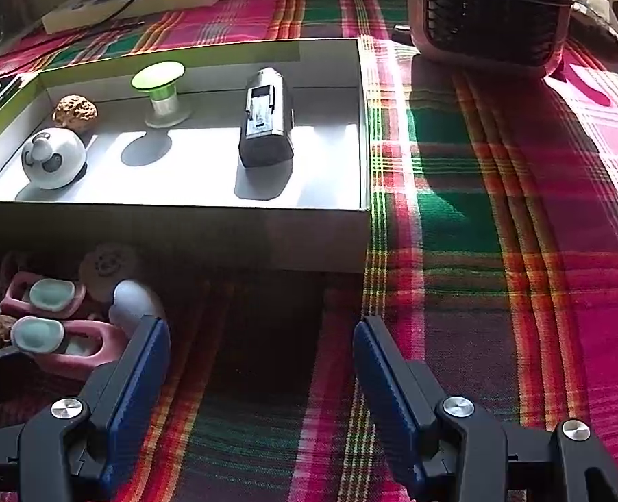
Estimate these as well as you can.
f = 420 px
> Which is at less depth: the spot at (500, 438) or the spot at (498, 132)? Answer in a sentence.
Looking at the spot at (500, 438) and the spot at (498, 132), what sits nearer the lens is the spot at (500, 438).
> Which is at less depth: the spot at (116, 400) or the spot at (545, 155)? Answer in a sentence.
Looking at the spot at (116, 400) and the spot at (545, 155), what sits nearer the lens is the spot at (116, 400).
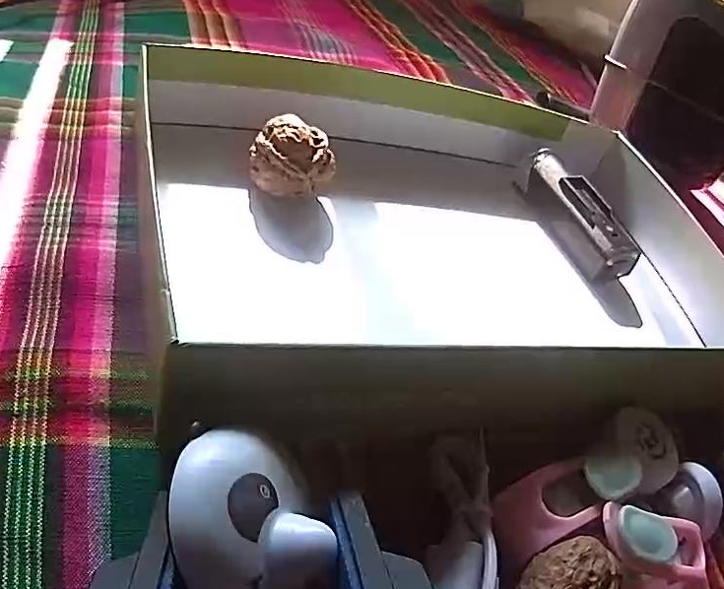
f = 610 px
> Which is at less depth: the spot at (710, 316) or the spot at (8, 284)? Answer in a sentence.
Looking at the spot at (710, 316) and the spot at (8, 284), what sits nearer the lens is the spot at (8, 284).
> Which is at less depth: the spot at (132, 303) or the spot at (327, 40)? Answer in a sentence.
Looking at the spot at (132, 303) and the spot at (327, 40), what sits nearer the lens is the spot at (132, 303).
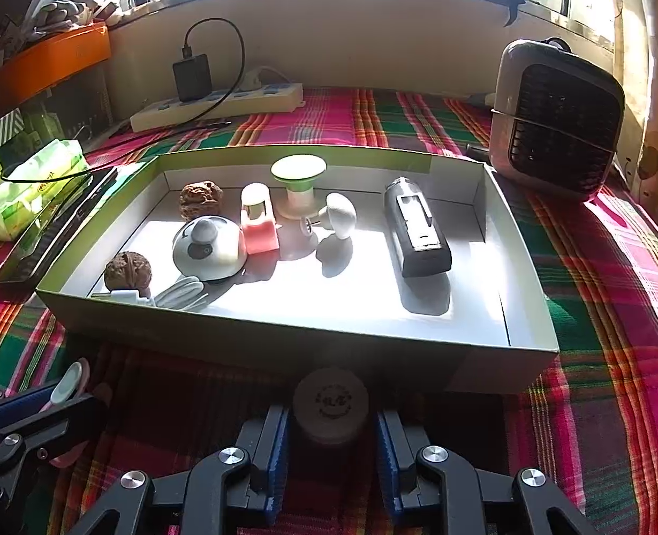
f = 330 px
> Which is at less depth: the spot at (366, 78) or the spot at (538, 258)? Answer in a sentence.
Looking at the spot at (366, 78) and the spot at (538, 258), what sits nearer the lens is the spot at (538, 258).
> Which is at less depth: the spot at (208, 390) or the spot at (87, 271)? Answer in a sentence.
Looking at the spot at (208, 390) and the spot at (87, 271), what sits nearer the lens is the spot at (208, 390).
